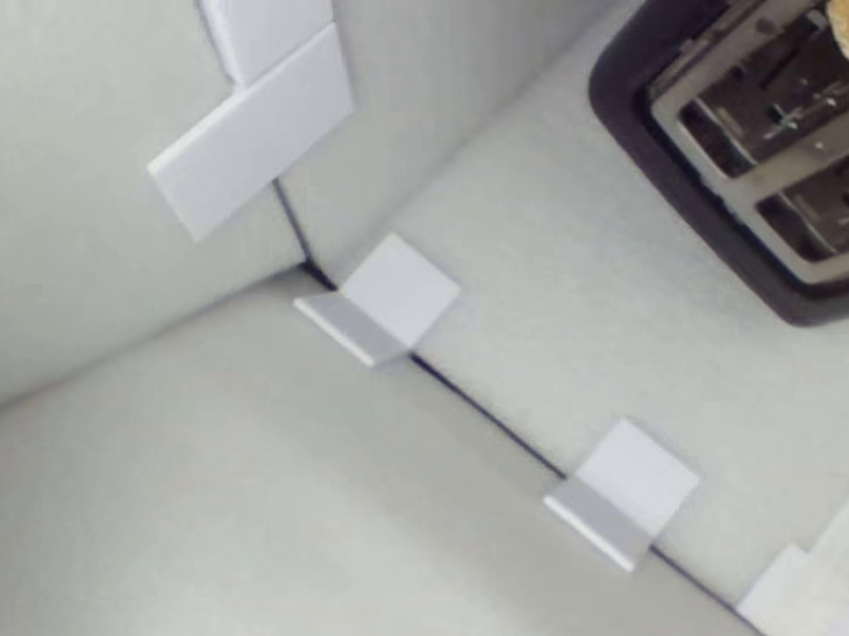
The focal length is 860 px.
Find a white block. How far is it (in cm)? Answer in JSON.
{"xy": [248, 141], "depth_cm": 47.7}
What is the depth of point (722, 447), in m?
0.62
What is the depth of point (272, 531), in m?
0.45
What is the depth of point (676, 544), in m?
0.59
